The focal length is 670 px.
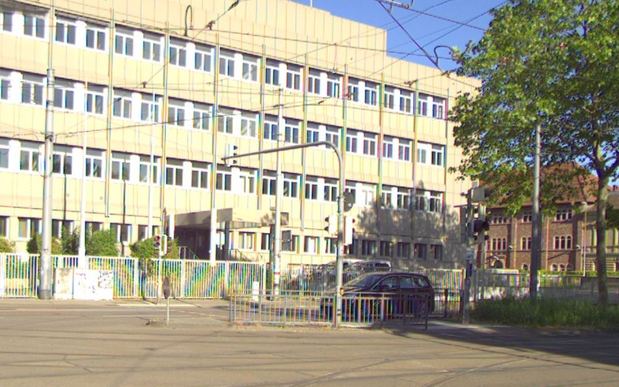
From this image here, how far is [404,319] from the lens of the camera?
2120 centimetres

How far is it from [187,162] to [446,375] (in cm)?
4507

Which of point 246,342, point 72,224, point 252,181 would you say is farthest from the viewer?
point 252,181

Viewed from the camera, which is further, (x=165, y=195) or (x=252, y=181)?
(x=252, y=181)

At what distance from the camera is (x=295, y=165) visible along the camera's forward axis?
60690 mm

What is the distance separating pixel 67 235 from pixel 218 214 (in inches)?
403

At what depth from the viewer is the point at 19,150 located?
49.5 meters

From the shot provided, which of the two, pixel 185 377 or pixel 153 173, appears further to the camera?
pixel 153 173

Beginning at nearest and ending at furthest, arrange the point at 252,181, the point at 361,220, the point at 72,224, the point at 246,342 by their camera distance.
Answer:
1. the point at 246,342
2. the point at 72,224
3. the point at 252,181
4. the point at 361,220

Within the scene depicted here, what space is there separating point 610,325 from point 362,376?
15.7m

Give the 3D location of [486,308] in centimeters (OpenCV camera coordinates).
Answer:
(577, 373, 2346)

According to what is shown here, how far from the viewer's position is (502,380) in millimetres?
10191

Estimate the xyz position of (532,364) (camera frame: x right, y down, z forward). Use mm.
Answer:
(3832, 2901, 12361)

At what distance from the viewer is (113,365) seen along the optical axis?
30.6 ft

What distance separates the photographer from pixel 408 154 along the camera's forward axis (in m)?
70.4

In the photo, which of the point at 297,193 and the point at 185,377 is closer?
the point at 185,377

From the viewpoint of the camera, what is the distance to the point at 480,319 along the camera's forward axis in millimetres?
22312

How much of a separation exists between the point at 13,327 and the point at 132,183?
3751 centimetres

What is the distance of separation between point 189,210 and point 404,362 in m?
37.6

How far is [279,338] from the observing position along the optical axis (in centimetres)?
1445

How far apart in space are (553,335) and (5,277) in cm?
2490

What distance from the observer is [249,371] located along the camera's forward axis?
9586 mm

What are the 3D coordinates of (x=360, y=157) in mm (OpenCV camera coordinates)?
(4526, -3182, 66005)
